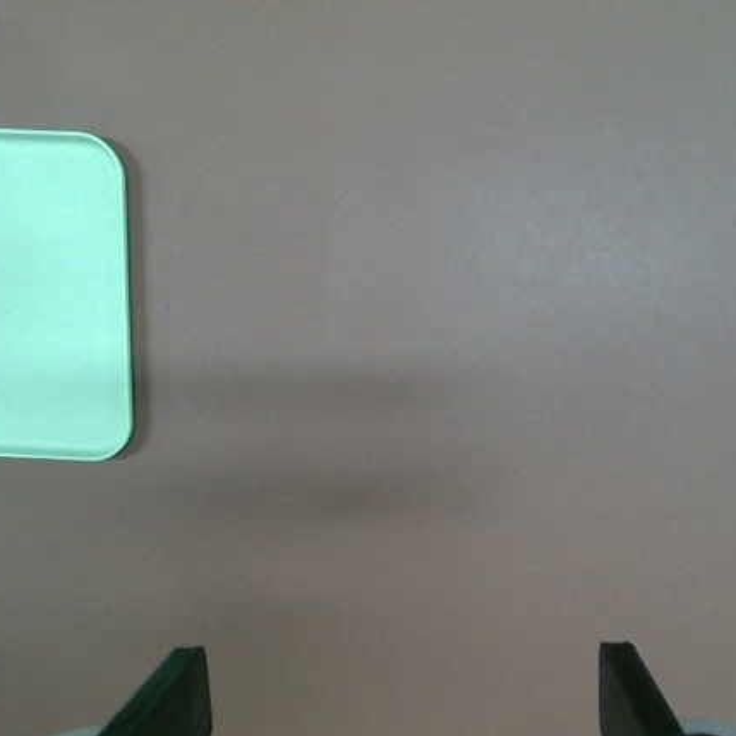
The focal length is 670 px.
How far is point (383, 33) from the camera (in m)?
0.509
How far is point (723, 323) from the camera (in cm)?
53.5
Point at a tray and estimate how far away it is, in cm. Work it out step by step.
Location: (11, 217)
Endpoints: (13, 131), (13, 455)
Apparent span = 455 - 131 = 324 px
Actual span: about 26.6 cm
Depth = focal length * actual span / apparent span = 670 * 26.6 / 324 = 55.0 cm
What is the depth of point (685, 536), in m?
0.564
